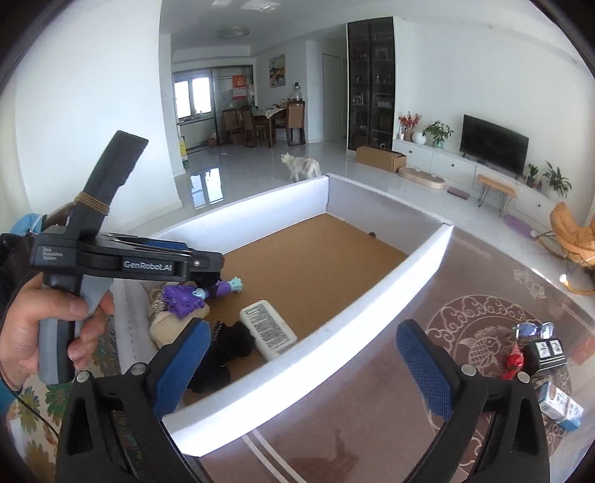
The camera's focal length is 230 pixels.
Input: At what distance from the camera does pixel (335, 373) appear in metres? Reply in plain English.
Output: Measured from the camera, pixel (335, 373) is 0.232 meters away.
Input: what is distance of pixel (281, 307) to the camera
(in metres) Reply in plain English.
Output: The estimated depth of pixel (281, 307) from the camera is 0.314 meters.
Input: depth of pixel (308, 134)
(in metres) Reply in plain English.
Output: Looking through the camera, pixel (308, 134) is about 3.971 meters away.
Input: Which of these is closer to the viewer: pixel (453, 108) or pixel (283, 60)? Reply in plain English.
Output: Of pixel (453, 108) and pixel (283, 60), the camera is closer to pixel (453, 108).
Input: Is the camera closer to pixel (377, 417) than to pixel (286, 373)?
Output: nope
